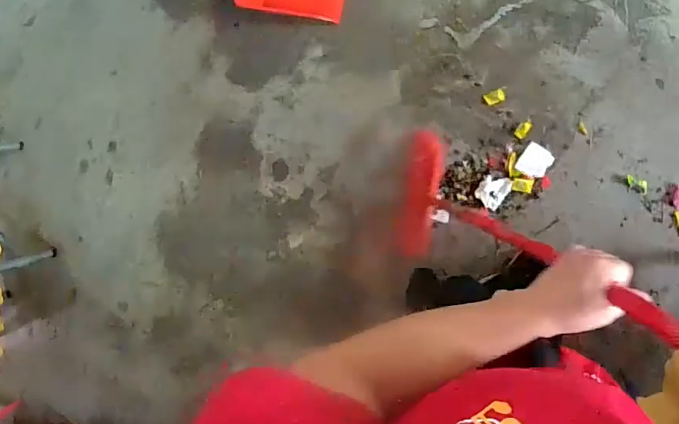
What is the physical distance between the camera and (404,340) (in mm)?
394

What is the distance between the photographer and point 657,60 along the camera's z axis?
992 millimetres

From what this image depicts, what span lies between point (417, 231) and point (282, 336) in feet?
1.706

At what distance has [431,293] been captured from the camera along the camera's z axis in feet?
4.181

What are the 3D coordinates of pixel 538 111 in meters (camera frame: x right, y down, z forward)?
(0.496, -0.266, 1.118)

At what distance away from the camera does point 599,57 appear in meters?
1.034

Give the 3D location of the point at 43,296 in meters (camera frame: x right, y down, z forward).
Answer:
(-1.277, 0.316, 1.739)

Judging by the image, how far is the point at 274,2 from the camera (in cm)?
123.8

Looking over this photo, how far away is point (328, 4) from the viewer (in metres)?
1.237

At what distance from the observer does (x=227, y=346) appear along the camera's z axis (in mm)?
1464

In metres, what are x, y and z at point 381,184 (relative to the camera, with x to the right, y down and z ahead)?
(0.111, -0.073, 1.262)

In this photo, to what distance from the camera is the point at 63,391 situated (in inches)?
68.00

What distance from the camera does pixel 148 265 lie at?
5.025 ft
